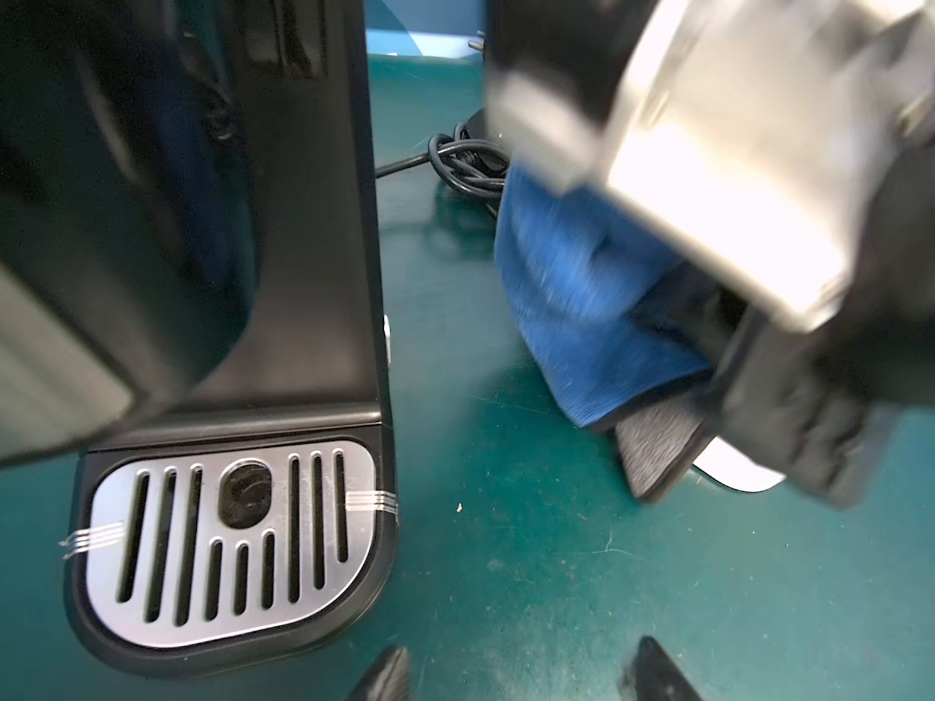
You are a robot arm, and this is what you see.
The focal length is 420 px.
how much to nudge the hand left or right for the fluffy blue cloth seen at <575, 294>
Right by 0.018 m.
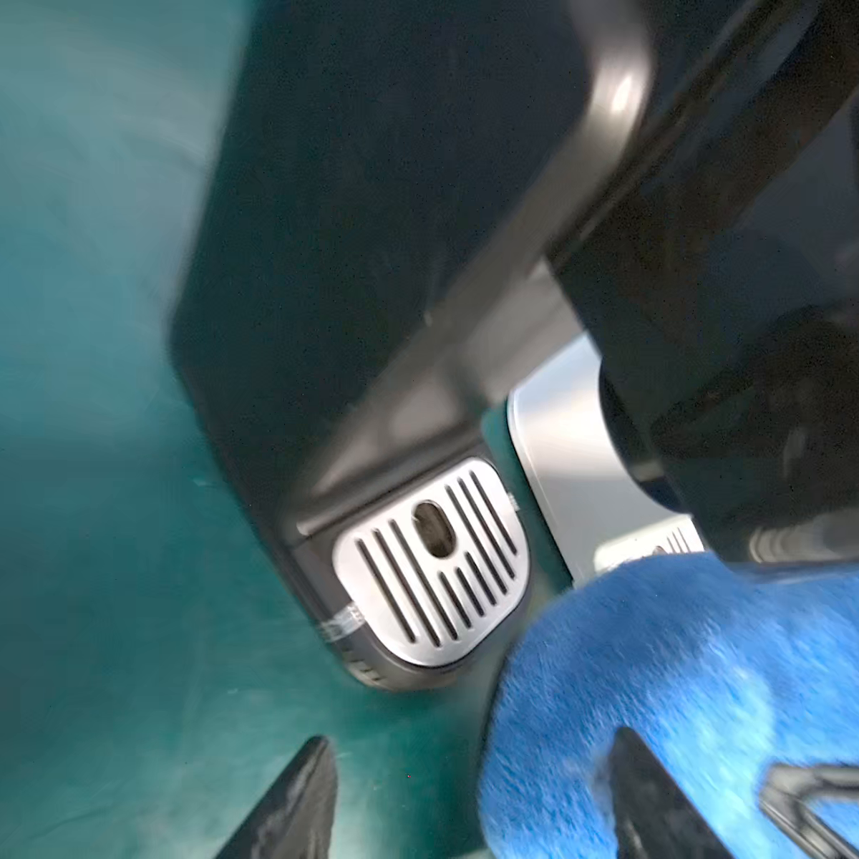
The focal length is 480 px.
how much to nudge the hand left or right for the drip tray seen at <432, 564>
Left by 0.017 m.
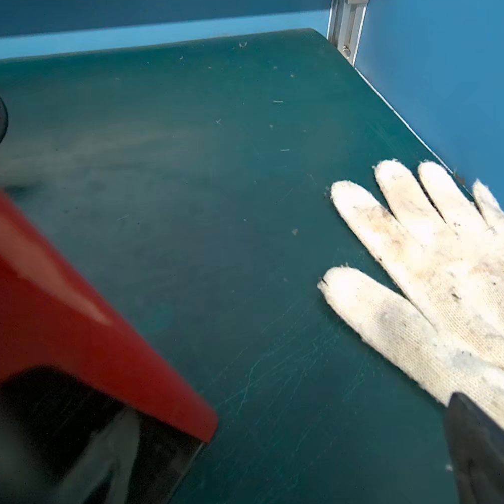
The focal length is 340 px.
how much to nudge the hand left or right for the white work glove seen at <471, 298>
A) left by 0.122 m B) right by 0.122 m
B
